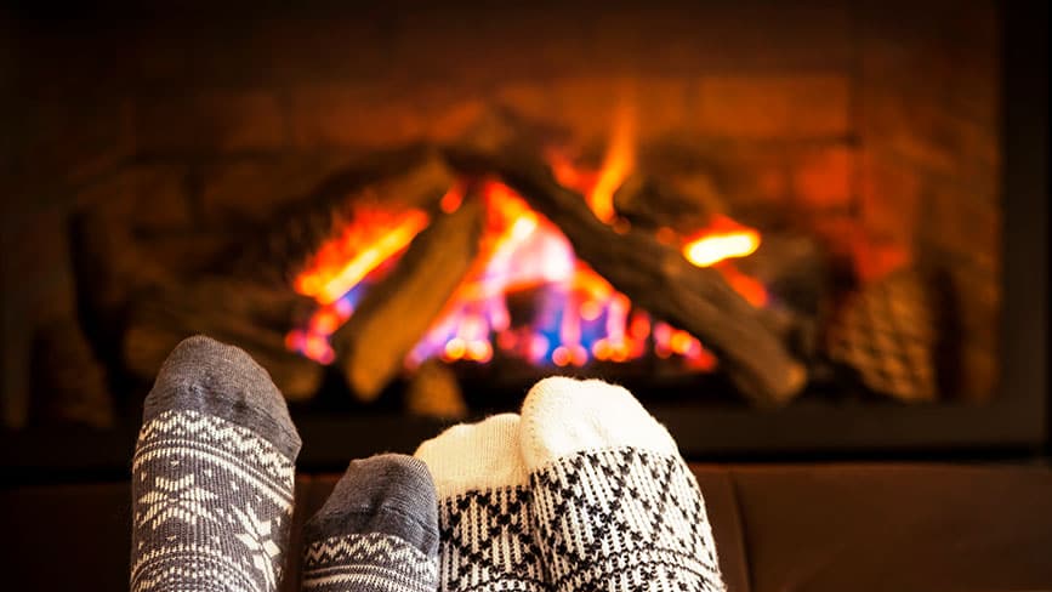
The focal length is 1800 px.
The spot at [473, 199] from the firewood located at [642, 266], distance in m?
0.17m
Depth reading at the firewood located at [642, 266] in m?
1.63m
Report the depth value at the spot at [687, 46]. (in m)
1.74m
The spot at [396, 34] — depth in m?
1.72m
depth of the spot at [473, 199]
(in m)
1.65m
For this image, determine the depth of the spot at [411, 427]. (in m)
1.61m
